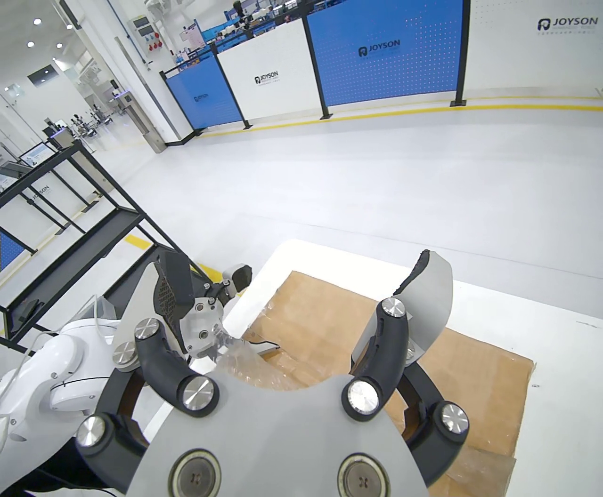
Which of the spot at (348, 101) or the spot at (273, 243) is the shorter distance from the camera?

The spot at (273, 243)

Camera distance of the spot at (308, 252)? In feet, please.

~2.0 ft

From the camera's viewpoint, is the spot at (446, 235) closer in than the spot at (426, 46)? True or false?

True

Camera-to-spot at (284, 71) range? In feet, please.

~9.0 ft

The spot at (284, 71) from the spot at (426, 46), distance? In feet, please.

~5.2 ft

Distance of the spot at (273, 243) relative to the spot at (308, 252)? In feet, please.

~3.5 ft

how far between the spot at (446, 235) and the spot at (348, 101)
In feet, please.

~7.2 ft

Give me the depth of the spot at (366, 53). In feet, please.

~7.2 ft

